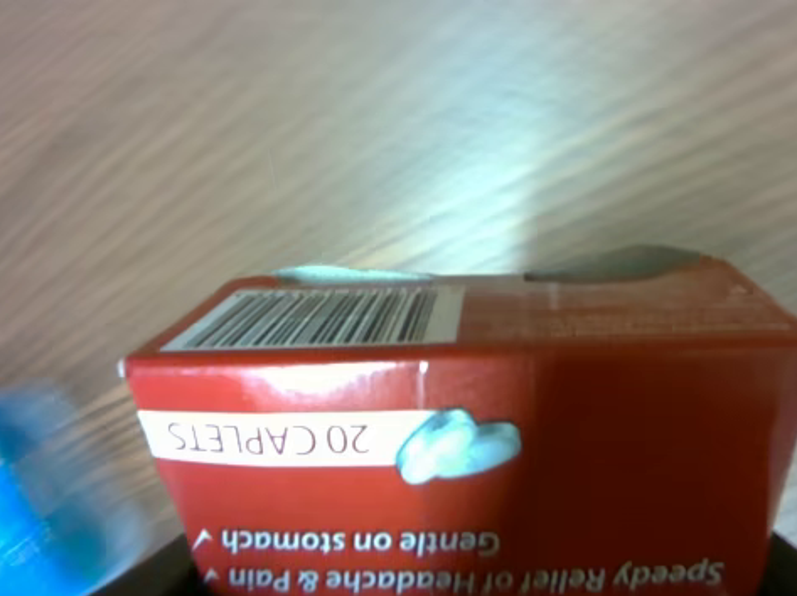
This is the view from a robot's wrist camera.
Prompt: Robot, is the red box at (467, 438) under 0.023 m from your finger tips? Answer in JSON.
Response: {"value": false}

